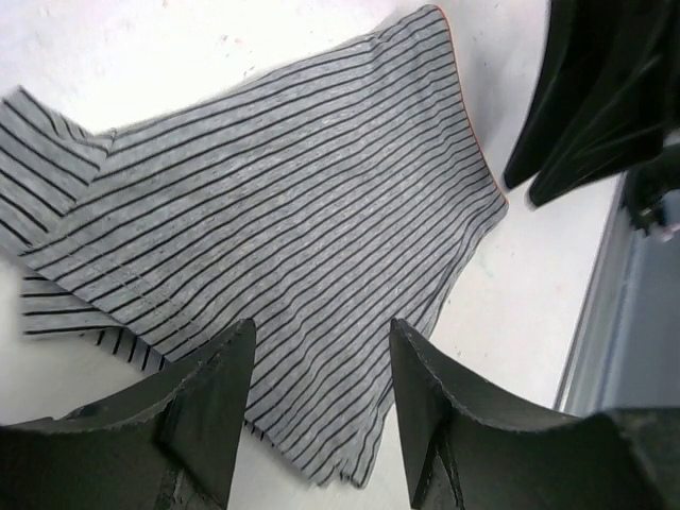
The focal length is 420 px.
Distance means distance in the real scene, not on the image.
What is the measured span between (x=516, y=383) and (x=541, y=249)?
12.6cm

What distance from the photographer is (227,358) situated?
10.9cm

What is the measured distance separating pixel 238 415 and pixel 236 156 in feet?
0.378

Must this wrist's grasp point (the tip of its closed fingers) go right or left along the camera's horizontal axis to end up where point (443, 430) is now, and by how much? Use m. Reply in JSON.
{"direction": "right", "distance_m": 0.026}

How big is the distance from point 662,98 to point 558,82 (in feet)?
0.177

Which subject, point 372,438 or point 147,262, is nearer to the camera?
point 147,262

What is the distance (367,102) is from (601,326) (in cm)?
36.5

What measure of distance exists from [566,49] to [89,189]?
258 millimetres

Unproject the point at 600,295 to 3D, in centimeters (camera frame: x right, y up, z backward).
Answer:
(27.6, -4.1, -44.6)

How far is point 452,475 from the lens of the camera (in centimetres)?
7.1

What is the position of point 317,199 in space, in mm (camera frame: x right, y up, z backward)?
(-15, 30, -214)

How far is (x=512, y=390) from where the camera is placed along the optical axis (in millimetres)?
319

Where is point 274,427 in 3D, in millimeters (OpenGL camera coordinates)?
(-32, -75, -182)

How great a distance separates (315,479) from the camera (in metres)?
0.196

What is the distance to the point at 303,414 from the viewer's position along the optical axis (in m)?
0.194

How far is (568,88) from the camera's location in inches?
9.86

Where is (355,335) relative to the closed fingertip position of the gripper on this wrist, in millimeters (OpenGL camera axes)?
(13, -16, -71)

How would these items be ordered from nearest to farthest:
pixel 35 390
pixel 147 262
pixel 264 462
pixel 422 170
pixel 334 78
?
pixel 35 390, pixel 147 262, pixel 264 462, pixel 334 78, pixel 422 170

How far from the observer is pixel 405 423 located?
118 mm

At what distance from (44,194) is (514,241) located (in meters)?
0.319

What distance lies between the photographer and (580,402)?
15.12 inches

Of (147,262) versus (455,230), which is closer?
(147,262)

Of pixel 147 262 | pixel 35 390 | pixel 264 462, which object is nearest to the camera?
pixel 35 390

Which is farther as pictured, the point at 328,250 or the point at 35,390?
the point at 328,250

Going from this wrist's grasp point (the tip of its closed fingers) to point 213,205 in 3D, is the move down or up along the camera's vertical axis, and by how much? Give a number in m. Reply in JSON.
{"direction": "up", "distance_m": 0.047}

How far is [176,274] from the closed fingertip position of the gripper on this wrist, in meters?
0.064

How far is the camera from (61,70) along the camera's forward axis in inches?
5.77
